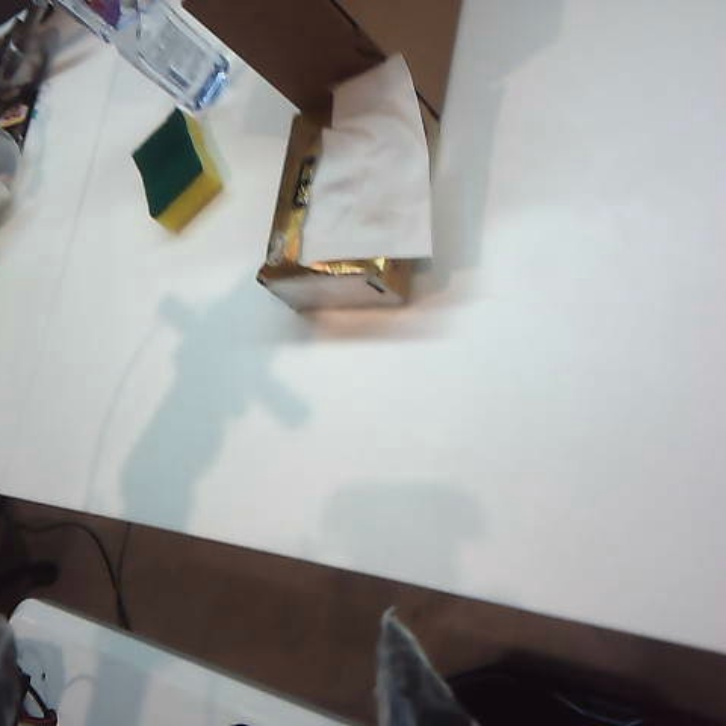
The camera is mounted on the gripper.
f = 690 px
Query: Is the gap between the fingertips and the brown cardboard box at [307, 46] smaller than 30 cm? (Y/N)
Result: N
